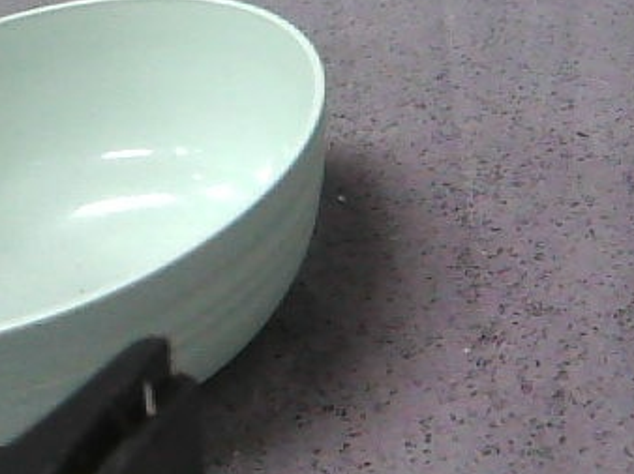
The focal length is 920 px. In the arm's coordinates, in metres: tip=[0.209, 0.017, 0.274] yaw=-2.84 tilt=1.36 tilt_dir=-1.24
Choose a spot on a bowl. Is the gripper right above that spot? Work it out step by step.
Bowl: pixel (68, 182)
Where the gripper would land: below the picture
Gap right in the picture ≈ -0.172 m
Gap up in the picture ≈ 0.247 m
Picture right, in the arm's axes = (cos(yaw), sin(yaw)) = (cos(-2.84), sin(-2.84)) = (-0.955, -0.297)
Picture up, in the arm's axes = (-sin(yaw), cos(yaw)) = (0.297, -0.955)
Move = gap right × picture right + gap up × picture up = -0.172 × (-0.955, -0.297) + 0.247 × (0.297, -0.955) = (0.238, -0.185) m
Goal = tip + move = (0.209, 0.017) + (0.238, -0.185) = (0.447, -0.168) m
Distance to move = √(0.238² + (-0.185)²) = 0.301 m
Lined up (within 0.02 m)? 0.301 ≥ 0.02, so no
